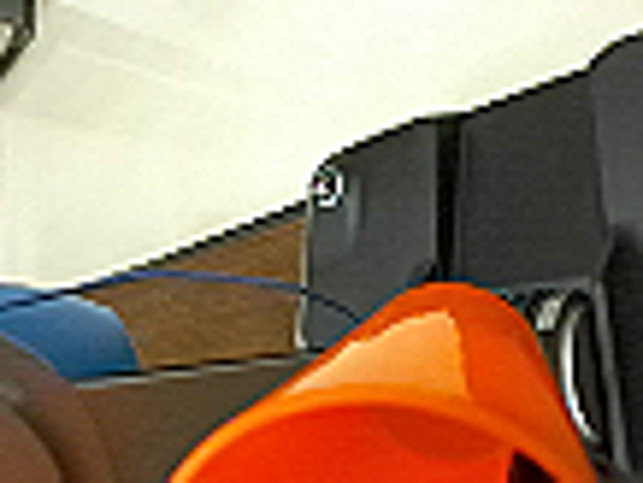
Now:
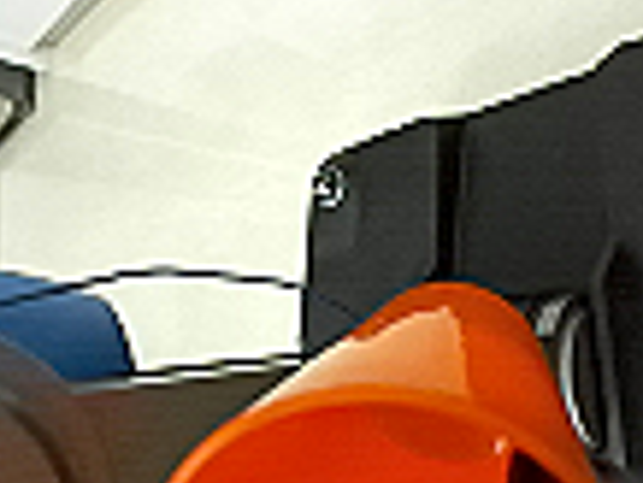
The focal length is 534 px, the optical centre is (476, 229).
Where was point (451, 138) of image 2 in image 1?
[450, 137]
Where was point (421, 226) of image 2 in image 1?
[420, 226]
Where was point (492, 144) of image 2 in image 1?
[489, 143]
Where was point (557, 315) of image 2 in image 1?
[557, 309]
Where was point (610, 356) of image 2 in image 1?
[611, 350]
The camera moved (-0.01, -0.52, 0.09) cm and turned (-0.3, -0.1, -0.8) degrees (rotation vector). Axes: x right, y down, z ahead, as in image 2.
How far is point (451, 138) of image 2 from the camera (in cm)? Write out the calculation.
Same point in image 1: (450, 137)
Lens distortion: small
With the camera's turn undone = (450, 137) rotated by (0.3, 0.1, 0.8) degrees = (452, 134)
Shift in y = 134 − 138 = -4 px, too small to triangulate
Depth by eye ≈ 64.4 cm
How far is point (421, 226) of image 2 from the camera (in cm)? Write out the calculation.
Same point in image 1: (420, 226)
Lens distortion: small
With the camera's turn undone = (420, 226) rotated by (0.3, 0.1, 0.8) degrees = (421, 222)
Shift in y = 222 − 226 = -4 px, too small to triangulate
Depth by eye ≈ 60.8 cm
